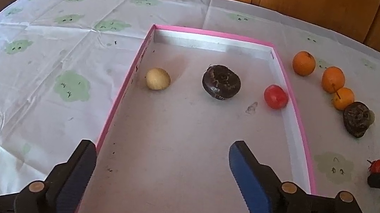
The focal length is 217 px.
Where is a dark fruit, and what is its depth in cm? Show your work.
Location: (221, 81)
Opposite edges: (205, 71), (235, 94)
Apparent size = √((235 − 205)² + (94 − 71)²) = 38 px
Actual size ≈ 4.4 cm
Depth = focal length × actual size ÷ apparent size = 217 × 4.4 ÷ 38 = 25.1 cm
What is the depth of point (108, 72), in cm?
28.8
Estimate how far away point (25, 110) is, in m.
0.23
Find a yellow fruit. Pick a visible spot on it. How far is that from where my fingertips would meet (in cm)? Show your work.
Where the fingertips would meet: pixel (162, 139), depth ≈ 13.1 cm
Yellow fruit: pixel (158, 79), depth ≈ 24.7 cm
Ahead = object depth − fingertip depth = 24.7 − 13.1 = 11.6 cm
Right of the fingertips ≈ -0.4 cm
Down from the fingertips ≈ -4.0 cm
Total distance = √(ahead² + right² + down²) = √(11.6² + (-0.4)² + (-4.0)²) = 12.3 cm
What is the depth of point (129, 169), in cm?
18.5
